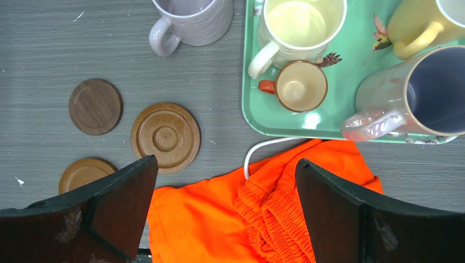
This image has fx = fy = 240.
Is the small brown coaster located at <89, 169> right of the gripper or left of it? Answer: left
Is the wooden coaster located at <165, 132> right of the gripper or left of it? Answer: left
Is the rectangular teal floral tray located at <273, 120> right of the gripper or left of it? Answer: right
